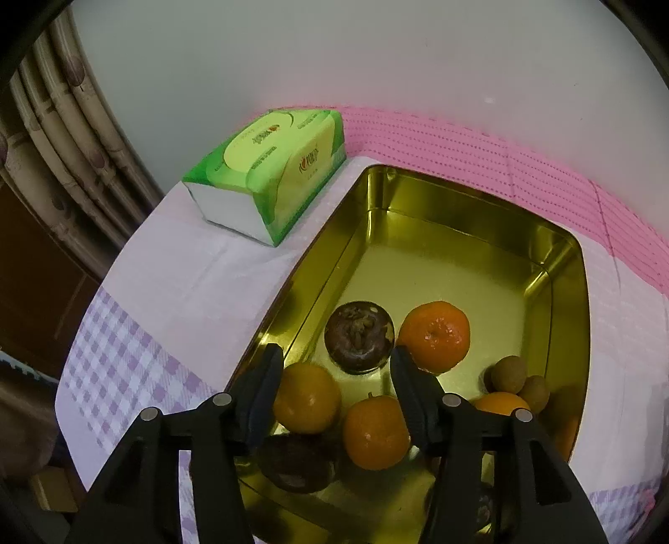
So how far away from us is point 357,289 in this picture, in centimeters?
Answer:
approximately 19.0 cm
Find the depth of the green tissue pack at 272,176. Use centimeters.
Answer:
approximately 18.0 cm
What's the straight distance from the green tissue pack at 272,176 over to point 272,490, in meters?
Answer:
approximately 0.223 m
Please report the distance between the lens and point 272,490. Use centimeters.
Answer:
approximately 12.5 cm
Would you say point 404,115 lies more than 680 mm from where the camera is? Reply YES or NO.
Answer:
NO
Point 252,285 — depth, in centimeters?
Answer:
approximately 20.2 cm
